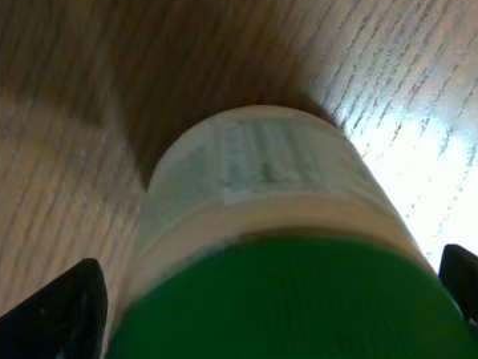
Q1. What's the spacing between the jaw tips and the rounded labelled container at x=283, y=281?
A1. 38 millimeters

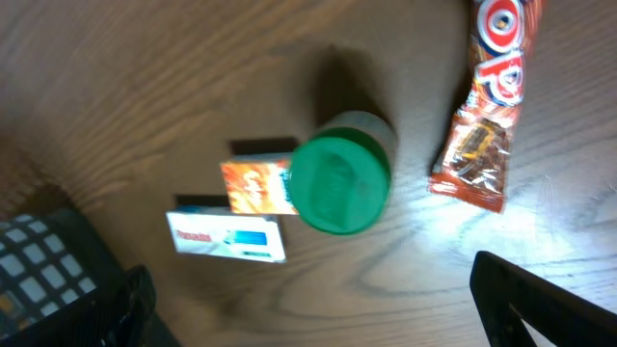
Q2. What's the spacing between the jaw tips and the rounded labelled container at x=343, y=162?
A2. 100 millimeters

